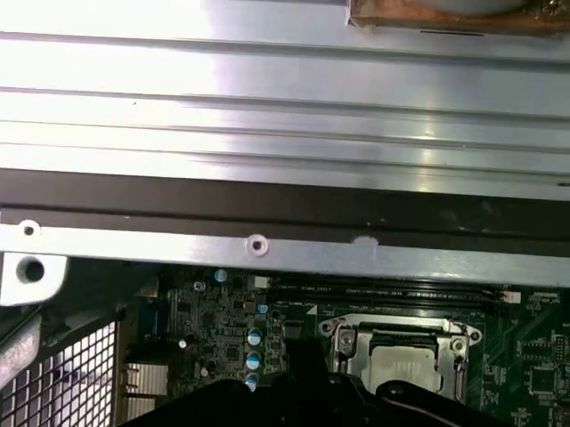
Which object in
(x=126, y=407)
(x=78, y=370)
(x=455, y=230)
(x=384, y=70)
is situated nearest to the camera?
(x=455, y=230)

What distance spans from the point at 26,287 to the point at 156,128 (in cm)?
19.1

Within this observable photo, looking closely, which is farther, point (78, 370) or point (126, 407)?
point (126, 407)

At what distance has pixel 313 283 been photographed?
222 mm

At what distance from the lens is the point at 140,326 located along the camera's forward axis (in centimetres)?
21.3

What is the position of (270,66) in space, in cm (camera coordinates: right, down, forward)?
(-0.9, -10.7, 24.9)

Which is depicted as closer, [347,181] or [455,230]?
[455,230]

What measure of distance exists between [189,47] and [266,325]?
0.653 ft

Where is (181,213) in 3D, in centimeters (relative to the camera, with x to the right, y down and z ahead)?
(-2.2, -0.1, 7.5)

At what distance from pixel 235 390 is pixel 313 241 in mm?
56

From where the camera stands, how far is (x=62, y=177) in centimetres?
7.6

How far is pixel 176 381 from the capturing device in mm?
216

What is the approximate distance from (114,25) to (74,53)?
0.035m

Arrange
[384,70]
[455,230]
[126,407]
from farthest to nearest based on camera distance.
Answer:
[384,70] > [126,407] > [455,230]

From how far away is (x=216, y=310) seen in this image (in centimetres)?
22.4

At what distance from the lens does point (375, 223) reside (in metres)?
0.074

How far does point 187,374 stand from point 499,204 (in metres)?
0.210

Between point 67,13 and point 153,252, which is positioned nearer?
point 153,252

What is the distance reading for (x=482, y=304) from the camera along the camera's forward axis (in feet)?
0.717

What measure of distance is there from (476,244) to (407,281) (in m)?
0.154

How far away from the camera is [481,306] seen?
21.9 cm

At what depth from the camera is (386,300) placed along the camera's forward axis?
0.221 meters

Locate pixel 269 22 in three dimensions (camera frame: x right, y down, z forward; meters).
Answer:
(-0.010, -0.138, 0.249)
